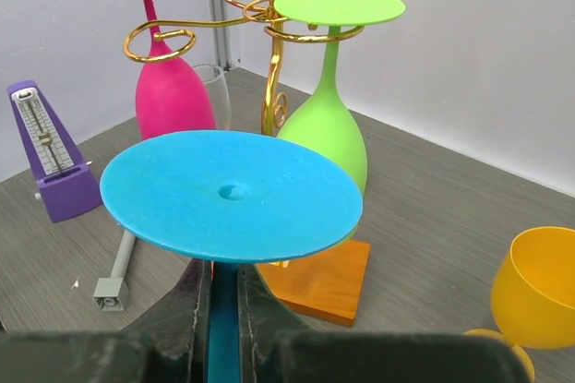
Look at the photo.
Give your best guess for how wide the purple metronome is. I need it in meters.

0.069

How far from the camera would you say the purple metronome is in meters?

0.608

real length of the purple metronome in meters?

0.207

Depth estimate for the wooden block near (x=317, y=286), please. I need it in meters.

0.485

